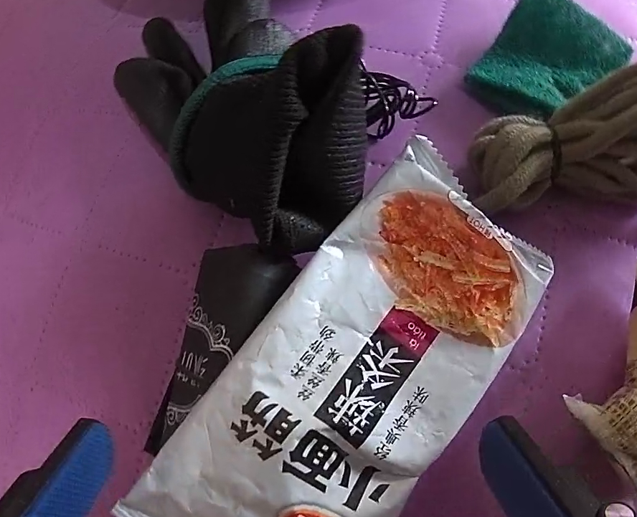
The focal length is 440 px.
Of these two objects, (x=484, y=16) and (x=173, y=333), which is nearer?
(x=173, y=333)

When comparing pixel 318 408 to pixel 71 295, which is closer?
pixel 318 408

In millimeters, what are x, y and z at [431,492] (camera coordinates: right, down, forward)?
(36, 71, 120)

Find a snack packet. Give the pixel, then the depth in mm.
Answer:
[337, 388], 106 mm

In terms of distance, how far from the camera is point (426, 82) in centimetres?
16.9

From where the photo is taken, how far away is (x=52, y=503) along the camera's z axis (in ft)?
0.22

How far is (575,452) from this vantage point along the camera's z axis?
0.387 ft

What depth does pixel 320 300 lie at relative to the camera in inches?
4.48

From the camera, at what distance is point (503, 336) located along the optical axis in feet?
0.37

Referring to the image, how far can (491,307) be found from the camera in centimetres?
11.4

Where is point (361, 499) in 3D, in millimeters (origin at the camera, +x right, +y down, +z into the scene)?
(12, 60, 99)

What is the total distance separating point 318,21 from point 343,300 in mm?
143

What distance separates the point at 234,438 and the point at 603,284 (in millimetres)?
133

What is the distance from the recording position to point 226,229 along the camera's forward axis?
155mm

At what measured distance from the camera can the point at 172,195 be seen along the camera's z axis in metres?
0.16

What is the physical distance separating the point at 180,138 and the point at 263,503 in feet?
0.35

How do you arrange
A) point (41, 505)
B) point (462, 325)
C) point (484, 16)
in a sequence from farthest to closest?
1. point (484, 16)
2. point (462, 325)
3. point (41, 505)

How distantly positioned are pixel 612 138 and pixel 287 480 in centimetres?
14.3
